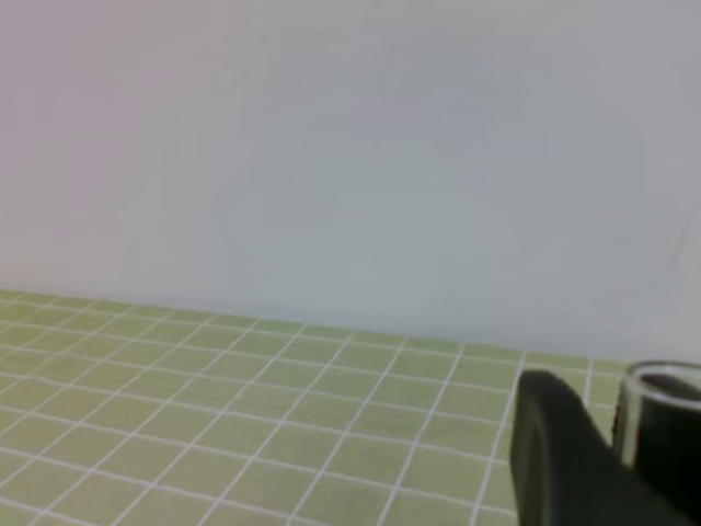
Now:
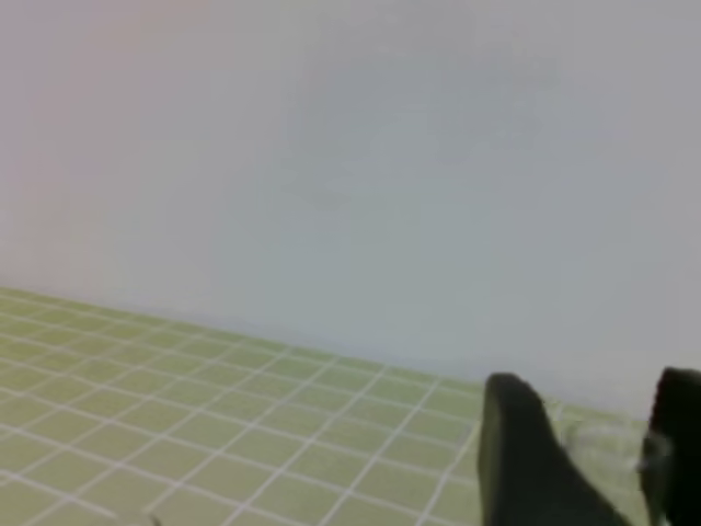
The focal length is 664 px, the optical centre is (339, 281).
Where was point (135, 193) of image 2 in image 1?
[78, 179]
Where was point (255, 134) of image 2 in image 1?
[192, 107]
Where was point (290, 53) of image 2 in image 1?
[217, 19]
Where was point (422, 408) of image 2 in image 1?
[390, 372]
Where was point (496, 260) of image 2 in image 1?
[451, 216]
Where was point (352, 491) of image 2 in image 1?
[324, 471]
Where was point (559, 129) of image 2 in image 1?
[500, 78]
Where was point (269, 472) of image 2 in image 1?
[242, 461]
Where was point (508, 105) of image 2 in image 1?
[447, 57]
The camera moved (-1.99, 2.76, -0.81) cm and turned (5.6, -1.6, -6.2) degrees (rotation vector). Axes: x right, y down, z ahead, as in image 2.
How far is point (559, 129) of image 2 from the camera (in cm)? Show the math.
In image 1: (500, 78)
Lens distortion: small
Corrected for the turn = (500, 78) rotated by (-5.6, 1.6, 6.2) degrees = (533, 165)
Parallax in y = 165 - 129 = 36 px
Pixels from centre = 165 - 281 = -116 px
Depth = (focal length × move down - pixels from centre × move ahead) / parallax = (664 × 2.76 - (-116) × (-0.81)) / 36 = (1832.64 - 93.96) / 36 = 1738.68 / 36 = 48.3 cm
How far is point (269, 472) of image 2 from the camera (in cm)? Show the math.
In image 1: (242, 461)
Lens distortion: small
Corrected for the turn = (242, 461) rotated by (-5.6, 1.6, 6.2) degrees = (235, 521)
Parallax in y = 521 - 472 = 49 px
Pixels from centre = 521 - 281 = 240 px
Depth = (focal length × move down - pixels from centre × move ahead) / parallax = (664 × 2.76 - 240 × (-0.81)) / 49 = (1832.64 - (-194.4)) / 49 = 2027.04 / 49 = 41.4 cm
